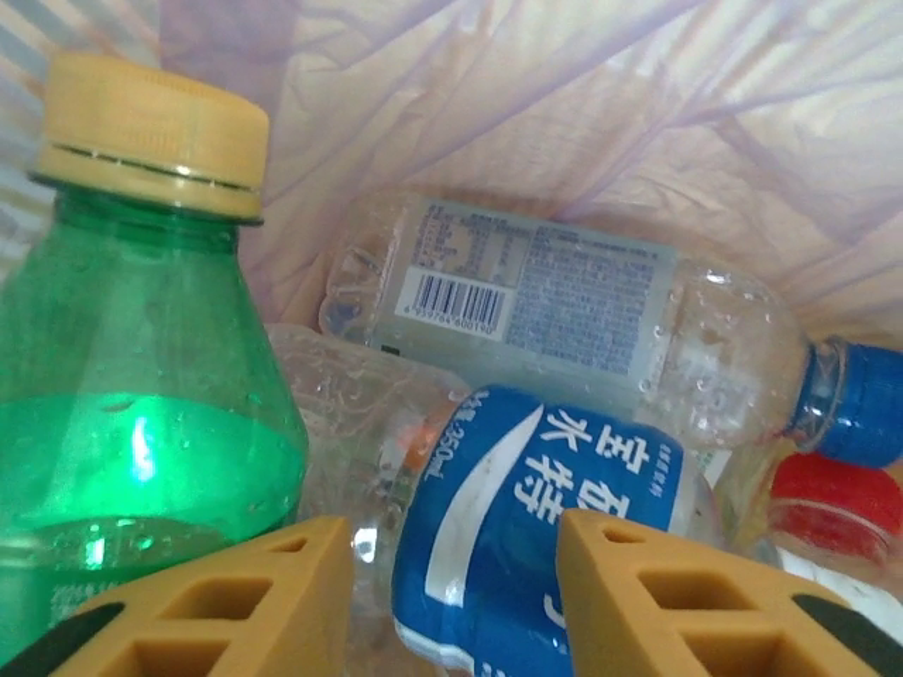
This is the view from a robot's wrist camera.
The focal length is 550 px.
For the blue-labelled bottle at (522, 523) to end up at the green bottle at (143, 425), does it shift right or left? -> left
To reach the blue-labelled bottle at (522, 523), does the yellow cap at (153, 134) need to go left or right, judging by the image? -> right
